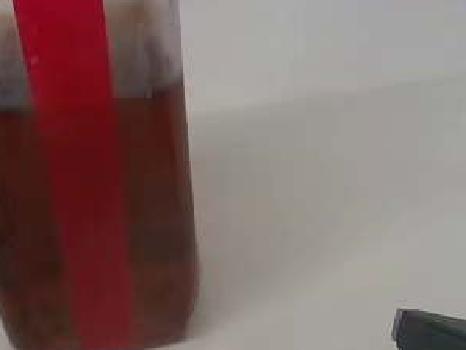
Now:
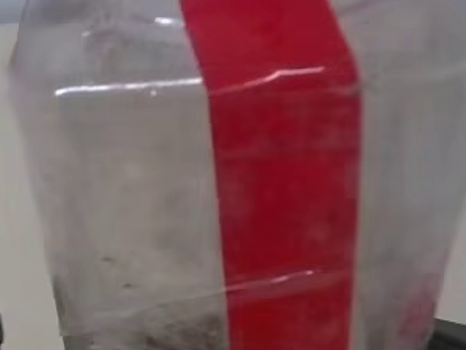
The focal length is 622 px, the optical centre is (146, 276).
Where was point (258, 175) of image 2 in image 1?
out of view
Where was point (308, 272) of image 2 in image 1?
out of view
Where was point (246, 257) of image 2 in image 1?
out of view
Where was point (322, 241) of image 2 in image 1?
out of view
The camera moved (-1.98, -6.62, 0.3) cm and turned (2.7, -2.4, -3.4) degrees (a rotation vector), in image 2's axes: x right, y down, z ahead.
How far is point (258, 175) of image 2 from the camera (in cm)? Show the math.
In image 1: out of view, so can't triangulate
Estimated depth ≈ 6.0 cm
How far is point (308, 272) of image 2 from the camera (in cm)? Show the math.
In image 1: out of view, so can't triangulate
Estimated depth ≈ 6.3 cm
